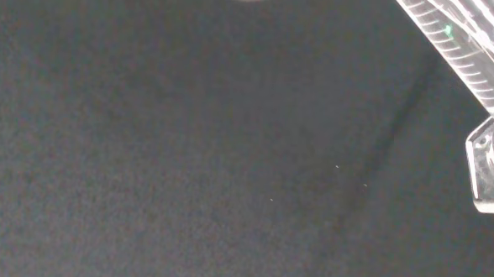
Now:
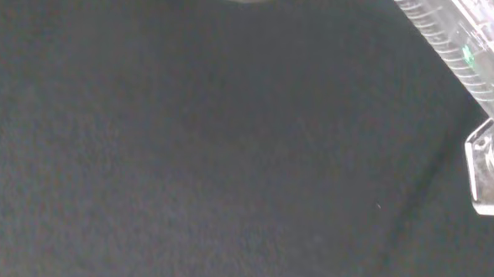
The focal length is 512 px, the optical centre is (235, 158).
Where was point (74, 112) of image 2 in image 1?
[2, 65]
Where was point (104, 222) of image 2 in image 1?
[42, 187]
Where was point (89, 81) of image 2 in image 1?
[18, 30]
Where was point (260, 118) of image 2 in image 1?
[212, 74]
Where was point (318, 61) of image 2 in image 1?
[276, 11]
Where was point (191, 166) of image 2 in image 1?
[138, 127]
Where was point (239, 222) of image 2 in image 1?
[190, 186]
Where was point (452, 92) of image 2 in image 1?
[417, 46]
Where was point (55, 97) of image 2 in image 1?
out of view
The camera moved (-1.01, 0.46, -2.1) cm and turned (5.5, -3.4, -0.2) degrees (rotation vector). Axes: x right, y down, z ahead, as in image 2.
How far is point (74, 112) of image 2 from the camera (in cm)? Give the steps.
In image 1: (2, 65)
Lens distortion: small
With the camera's turn undone = (2, 65) rotated by (-5.5, 3.4, 0.2) degrees = (41, 116)
Disparity in x = 41 - 74 = -33 px
Pixels from centre = 41 - 235 = -194 px
Depth = (focal length * move right - pixels from centre * move ahead) / disparity = (512 * (-1.01) - (-194) * (-2.1)) / (-33) = (-517.12 - 407.4) / (-33) = -924.52 / (-33) = 28.0 cm
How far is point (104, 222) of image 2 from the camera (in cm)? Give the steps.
In image 1: (42, 187)
Lens distortion: small
With the camera's turn undone = (42, 187) rotated by (-5.5, 3.4, 0.2) degrees = (74, 235)
Disparity in x = 74 - 104 = -30 px
Pixels from centre = 74 - 235 = -161 px
Depth = (focal length * move right - pixels from centre * move ahead) / disparity = (512 * (-1.01) - (-161) * (-2.1)) / (-30) = (-517.12 - 338.1) / (-30) = -855.22 / (-30) = 28.5 cm
